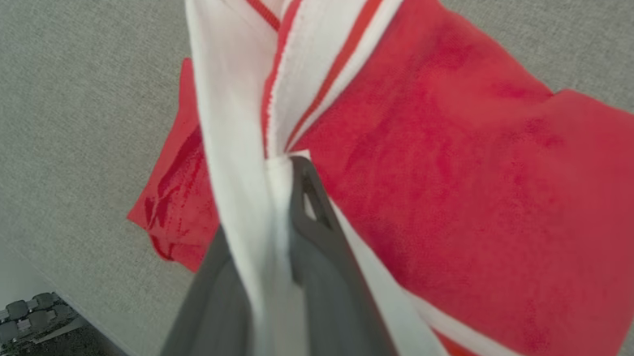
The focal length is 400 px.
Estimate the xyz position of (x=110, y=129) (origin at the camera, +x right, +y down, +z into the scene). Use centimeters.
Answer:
(-12.6, -2.9, 22.9)

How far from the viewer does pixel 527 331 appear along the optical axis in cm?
17.1

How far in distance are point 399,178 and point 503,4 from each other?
110mm

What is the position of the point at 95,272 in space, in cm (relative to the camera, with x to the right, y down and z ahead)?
(-13.8, 6.0, 23.9)

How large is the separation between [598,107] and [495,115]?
0.052 metres

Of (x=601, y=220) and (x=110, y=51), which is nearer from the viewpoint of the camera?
(x=601, y=220)

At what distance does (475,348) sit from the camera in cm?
17.3

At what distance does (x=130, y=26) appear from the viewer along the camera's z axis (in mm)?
227

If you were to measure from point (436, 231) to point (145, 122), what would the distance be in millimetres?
166

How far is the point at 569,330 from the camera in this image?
17.2cm

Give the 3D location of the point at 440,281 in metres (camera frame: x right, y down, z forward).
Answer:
(0.048, 0.041, 0.173)

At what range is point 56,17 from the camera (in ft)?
0.771

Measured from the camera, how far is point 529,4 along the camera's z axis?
0.204 metres

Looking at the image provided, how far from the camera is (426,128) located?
0.571 ft

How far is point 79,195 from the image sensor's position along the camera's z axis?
0.235 metres

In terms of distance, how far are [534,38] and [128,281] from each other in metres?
0.256

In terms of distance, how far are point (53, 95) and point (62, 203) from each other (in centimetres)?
7.1

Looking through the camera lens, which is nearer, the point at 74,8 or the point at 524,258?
the point at 524,258

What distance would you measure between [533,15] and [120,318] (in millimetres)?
283

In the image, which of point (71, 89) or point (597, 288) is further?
point (71, 89)

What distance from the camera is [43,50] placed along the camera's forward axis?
0.774ft
